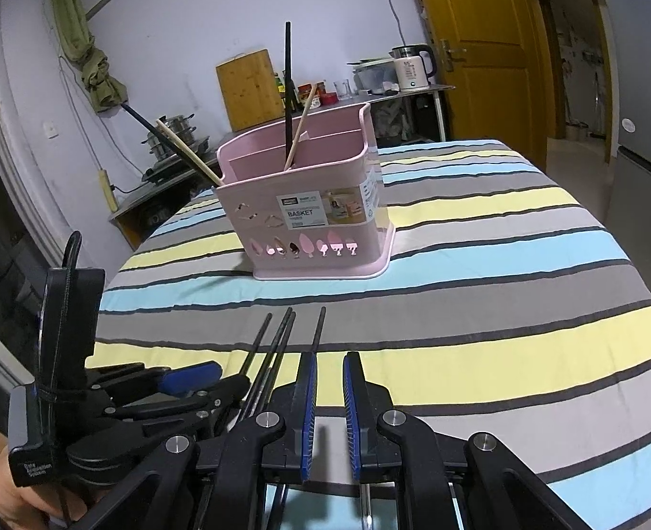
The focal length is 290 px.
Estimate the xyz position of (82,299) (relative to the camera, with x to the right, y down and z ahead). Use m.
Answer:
(-0.103, 0.012, 0.092)

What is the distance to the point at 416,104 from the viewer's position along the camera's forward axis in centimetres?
146.4

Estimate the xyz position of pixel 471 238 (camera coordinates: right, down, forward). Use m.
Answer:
(0.140, -0.027, 0.257)

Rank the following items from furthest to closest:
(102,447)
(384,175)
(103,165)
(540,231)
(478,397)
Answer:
(103,165)
(384,175)
(540,231)
(478,397)
(102,447)

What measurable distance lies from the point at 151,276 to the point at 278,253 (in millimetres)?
247

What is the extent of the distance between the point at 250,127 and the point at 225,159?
1422 mm

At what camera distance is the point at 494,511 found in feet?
0.12

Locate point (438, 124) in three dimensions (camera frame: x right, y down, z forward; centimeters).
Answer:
(56.7, -71.8, 129.2)

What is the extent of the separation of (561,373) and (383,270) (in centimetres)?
17.2

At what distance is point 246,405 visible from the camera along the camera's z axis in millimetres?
187

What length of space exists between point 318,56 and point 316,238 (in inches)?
63.63

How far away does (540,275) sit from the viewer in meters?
0.19

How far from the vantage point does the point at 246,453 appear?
0.06m

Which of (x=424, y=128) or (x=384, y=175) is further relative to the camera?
(x=424, y=128)

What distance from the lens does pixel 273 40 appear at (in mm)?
1283

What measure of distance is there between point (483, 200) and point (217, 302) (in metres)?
0.32

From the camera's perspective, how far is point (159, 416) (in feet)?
0.42

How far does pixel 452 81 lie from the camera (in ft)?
4.00

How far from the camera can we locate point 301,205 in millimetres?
236

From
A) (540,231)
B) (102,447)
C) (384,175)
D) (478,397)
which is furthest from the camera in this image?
(384,175)

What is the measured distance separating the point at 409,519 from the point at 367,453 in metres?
0.03
